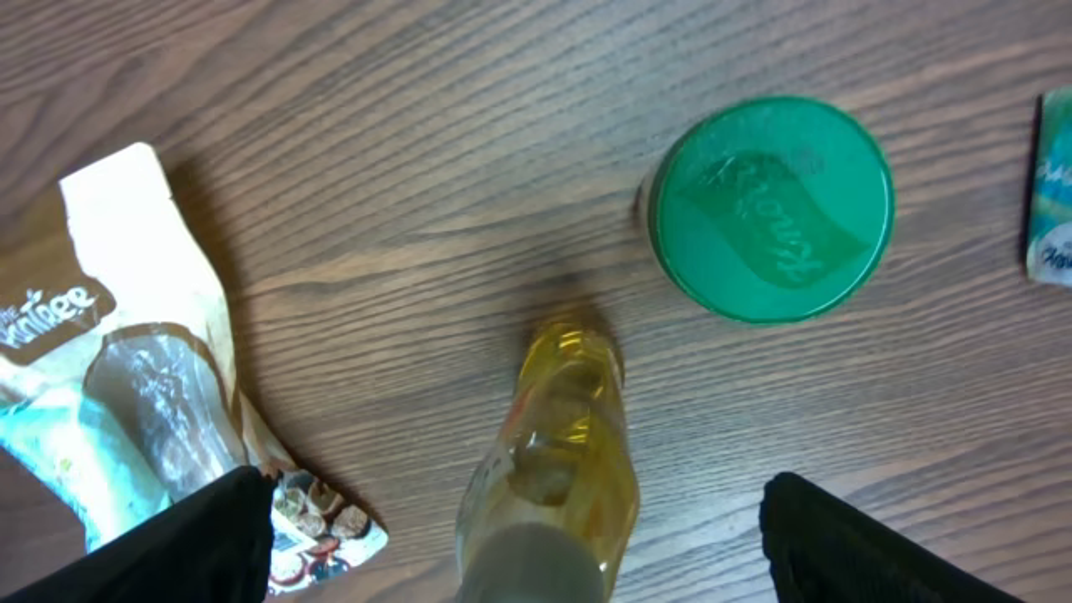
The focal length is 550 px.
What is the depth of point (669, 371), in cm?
25.0
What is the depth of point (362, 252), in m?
0.259
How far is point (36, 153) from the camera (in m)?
0.271
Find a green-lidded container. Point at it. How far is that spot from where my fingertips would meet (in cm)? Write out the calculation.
Where the fingertips would meet: at (530, 498), depth ≈ 9.5 cm
Green-lidded container: at (767, 190), depth ≈ 15.3 cm
Ahead = object depth − fingertip depth = 15.3 − 9.5 = 5.8 cm
Right of the fingertips ≈ 6.7 cm
Down from the fingertips ≈ -6.6 cm
Total distance = √(ahead² + right² + down²) = √(5.8² + 6.7² + (-6.6)²) = 11.0 cm
